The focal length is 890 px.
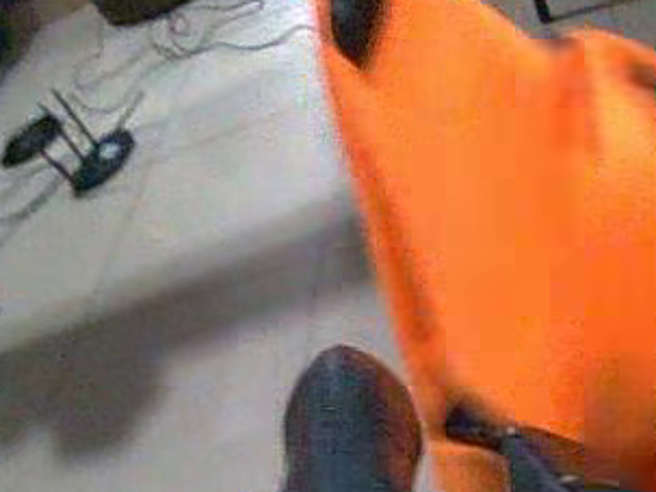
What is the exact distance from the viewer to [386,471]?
80mm

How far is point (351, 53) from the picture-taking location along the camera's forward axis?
257 millimetres

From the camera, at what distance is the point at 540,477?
3.27 inches

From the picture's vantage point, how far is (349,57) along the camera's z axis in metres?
0.258

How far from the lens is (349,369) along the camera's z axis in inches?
3.95

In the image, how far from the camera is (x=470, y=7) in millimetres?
205

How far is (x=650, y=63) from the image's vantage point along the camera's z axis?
14.8 cm
